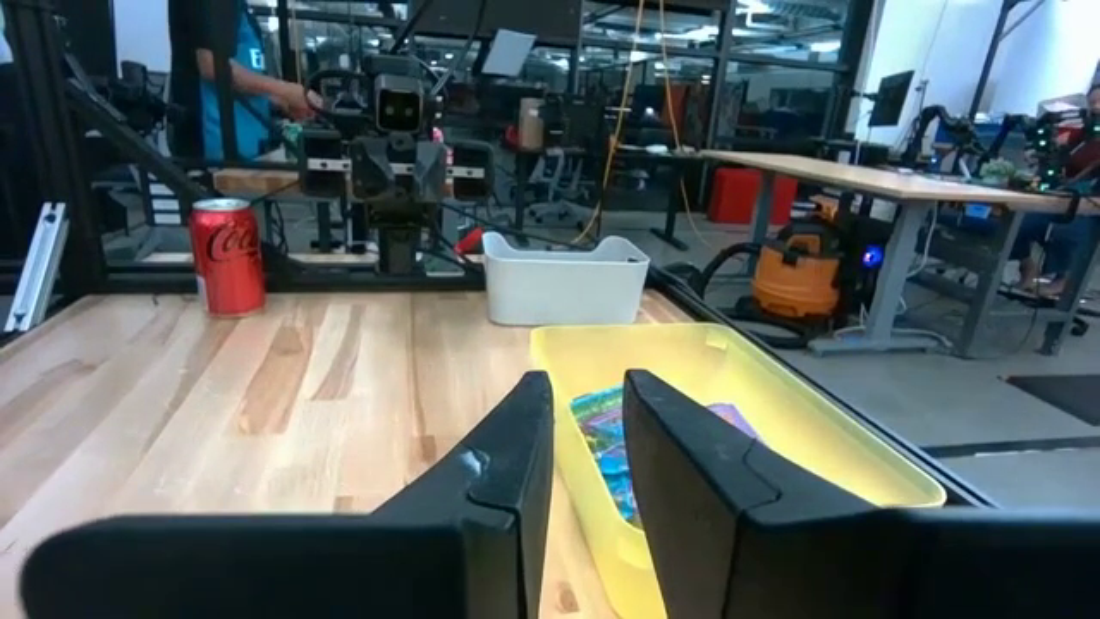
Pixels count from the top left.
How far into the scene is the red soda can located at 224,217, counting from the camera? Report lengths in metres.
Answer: 0.574 m
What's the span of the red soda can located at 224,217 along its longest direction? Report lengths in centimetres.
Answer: 12.6 cm
